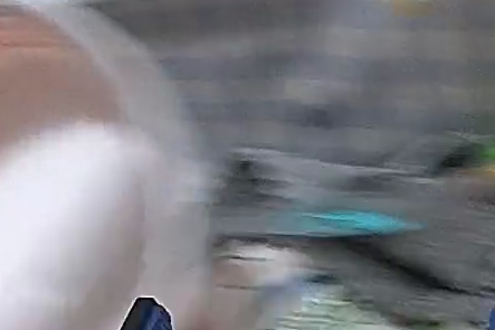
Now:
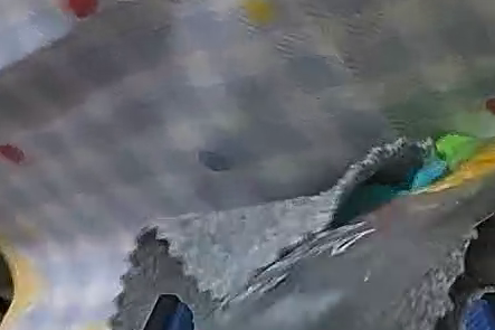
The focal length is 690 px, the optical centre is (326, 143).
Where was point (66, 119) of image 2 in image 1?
[207, 49]
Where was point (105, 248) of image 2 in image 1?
[175, 174]
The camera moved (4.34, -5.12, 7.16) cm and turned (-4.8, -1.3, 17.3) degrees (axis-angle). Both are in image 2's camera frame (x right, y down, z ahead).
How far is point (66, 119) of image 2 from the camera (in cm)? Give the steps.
Same point in image 1: (207, 49)
Lens distortion: too large to triangulate
Depth by eye ≈ 30.8 cm
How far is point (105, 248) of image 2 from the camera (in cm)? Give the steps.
Same point in image 1: (175, 174)
Lens distortion: too large to triangulate
Depth by eye ≈ 38.4 cm
